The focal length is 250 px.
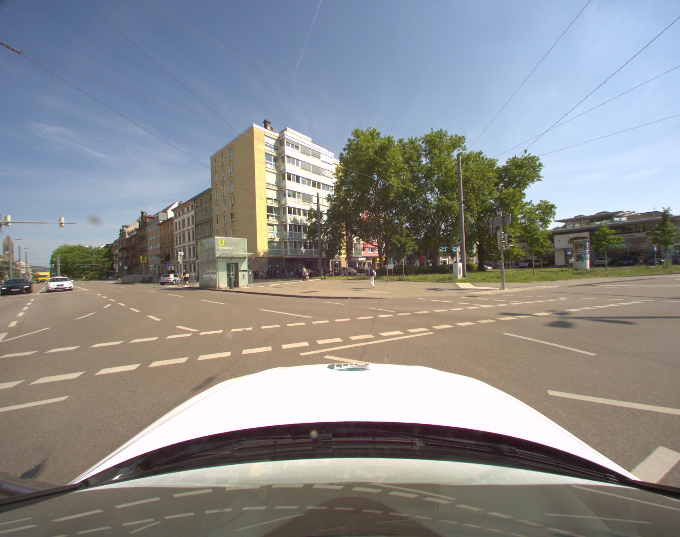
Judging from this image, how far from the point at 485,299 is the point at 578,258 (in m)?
30.4

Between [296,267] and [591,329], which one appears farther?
[296,267]

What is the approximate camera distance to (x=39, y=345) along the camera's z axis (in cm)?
558

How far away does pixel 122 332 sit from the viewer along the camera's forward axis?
6475 millimetres

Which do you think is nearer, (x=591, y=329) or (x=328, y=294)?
(x=591, y=329)

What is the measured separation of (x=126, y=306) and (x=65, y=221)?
57.2ft

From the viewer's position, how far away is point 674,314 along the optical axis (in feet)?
21.1

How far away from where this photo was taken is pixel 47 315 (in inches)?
390

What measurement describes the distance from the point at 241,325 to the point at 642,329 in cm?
906

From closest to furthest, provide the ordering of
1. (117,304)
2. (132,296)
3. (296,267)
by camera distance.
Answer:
(117,304), (132,296), (296,267)

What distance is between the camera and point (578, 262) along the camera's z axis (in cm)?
3099

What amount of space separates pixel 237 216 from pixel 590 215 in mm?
69594

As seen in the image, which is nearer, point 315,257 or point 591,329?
point 591,329

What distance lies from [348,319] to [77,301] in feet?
54.8

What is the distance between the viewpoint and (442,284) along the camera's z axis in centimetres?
1767

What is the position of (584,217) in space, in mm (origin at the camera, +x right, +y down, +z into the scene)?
(50986, -10393, 54175)

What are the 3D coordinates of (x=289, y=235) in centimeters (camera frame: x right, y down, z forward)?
(-873, -490, 4040)

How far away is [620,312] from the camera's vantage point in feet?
22.9

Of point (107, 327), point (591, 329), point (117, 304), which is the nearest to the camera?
point (591, 329)

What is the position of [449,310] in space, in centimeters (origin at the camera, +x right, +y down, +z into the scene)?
(336, 138, 814)

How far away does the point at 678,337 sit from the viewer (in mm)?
4566

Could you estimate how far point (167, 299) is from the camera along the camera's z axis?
1418 cm

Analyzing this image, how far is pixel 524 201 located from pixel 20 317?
156ft
